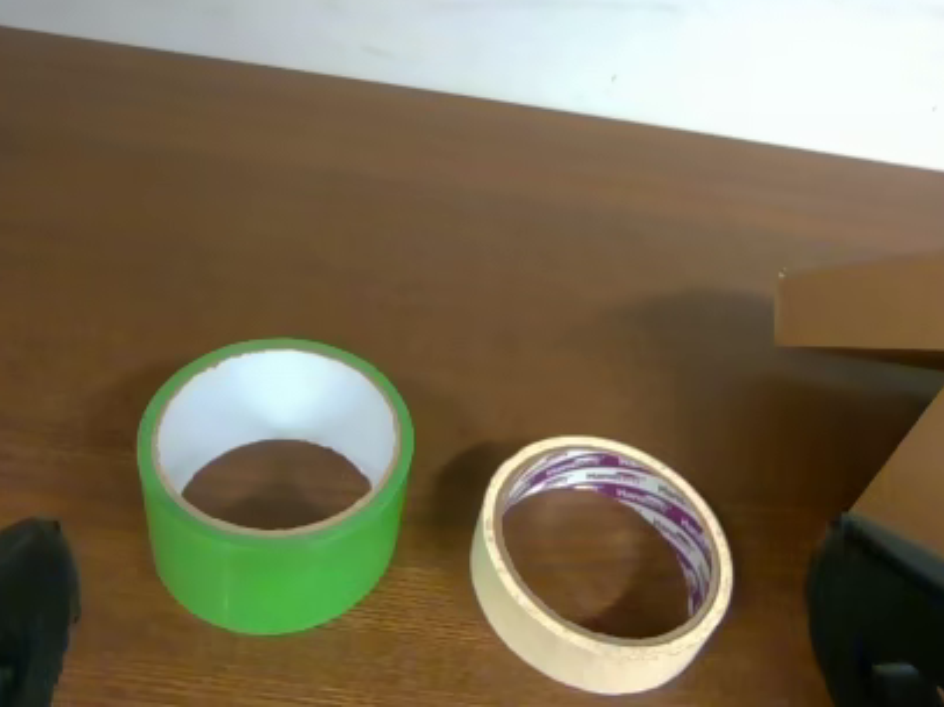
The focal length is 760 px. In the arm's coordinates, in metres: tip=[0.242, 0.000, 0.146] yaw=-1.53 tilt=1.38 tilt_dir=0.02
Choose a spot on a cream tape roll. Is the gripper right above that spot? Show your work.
Cream tape roll: at (605, 559)
Going straight down, the gripper lands: below the picture
Error right in the picture ≈ 0.083 m
Error up in the picture ≈ 0.112 m
Picture right, in the arm's axes = (cos(yaw), sin(yaw)) = (cos(-1.53), sin(-1.53)) = (0.041, -0.999)
Picture up, in the arm's axes = (-sin(yaw), cos(yaw)) = (0.999, 0.041)
Move = error right × picture right + error up × picture up = 0.083 × (0.041, -0.999) + 0.112 × (0.999, 0.041) = (0.115, -0.078) m
Goal = tip + move = (0.242, 0.000) + (0.115, -0.078) = (0.357, -0.078) m
Length of the move = √(0.115² + (-0.078)²) = 0.139 m
Lined up (within 0.02 m)? 0.139 ≥ 0.02, so no
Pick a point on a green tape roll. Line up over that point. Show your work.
Green tape roll: at (273, 480)
Going straight down, the gripper lands: below the picture
Error right in the picture ≈ -0.047 m
Error up in the picture ≈ 0.132 m
Picture right, in the arm's axes = (cos(yaw), sin(yaw)) = (cos(-1.53), sin(-1.53)) = (0.041, -0.999)
Picture up, in the arm's axes = (-sin(yaw), cos(yaw)) = (0.999, 0.041)
Move = error right × picture right + error up × picture up = -0.047 × (0.041, -0.999) + 0.132 × (0.999, 0.041) = (0.130, 0.052) m
Goal = tip + move = (0.242, 0.000) + (0.130, 0.052) = (0.372, 0.052) m
Length of the move = √(0.130² + 0.052²) = 0.140 m
Lined up before moving (within 0.02 m)? 0.140 ≥ 0.02, so no
